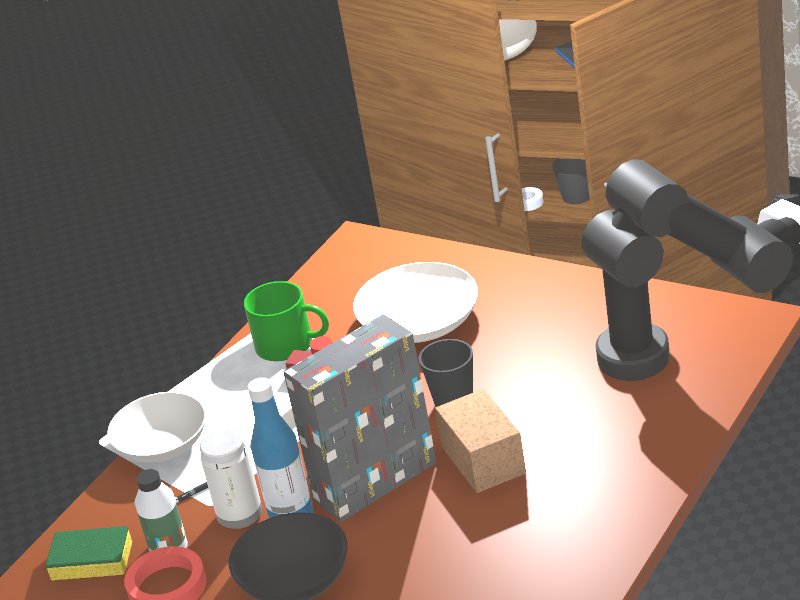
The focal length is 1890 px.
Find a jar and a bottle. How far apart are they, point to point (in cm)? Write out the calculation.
Jar: pixel (230, 479), depth ≈ 246.9 cm
Bottle: pixel (276, 455), depth ≈ 241.7 cm
Gap across the image ≈ 7.3 cm
Depth gap = 246.9 - 241.7 = 5.2 cm
Distance = √(gap across the image² + depth gap²) = √(7.3² + 5.2²) = 9.0 cm
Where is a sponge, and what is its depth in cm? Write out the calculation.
Pixel: (89, 553)
Opposite edges: (48, 556), (130, 549)
Size in pixels = √((130 - 48)² + (556 - 549)²) = 82 px
True size ≈ 10.7 cm
Distance from the camera = focal length · true size / size in pixels = 1890 · 10.7 / 82 = 246.6 cm
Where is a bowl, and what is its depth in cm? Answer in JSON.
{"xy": [419, 298], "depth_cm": 288.9}
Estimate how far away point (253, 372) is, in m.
2.81
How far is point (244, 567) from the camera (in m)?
2.42
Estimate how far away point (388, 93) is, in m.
3.86
